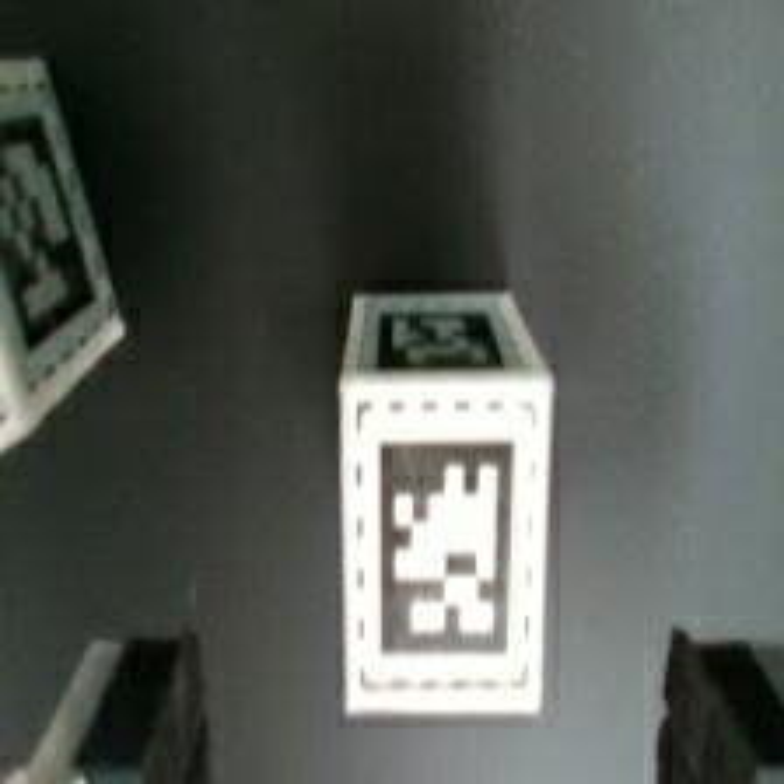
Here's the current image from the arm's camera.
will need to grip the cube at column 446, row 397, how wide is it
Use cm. Best guess: 3.0 centimeters.
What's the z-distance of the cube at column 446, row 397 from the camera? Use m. Maybe 0.080 meters.
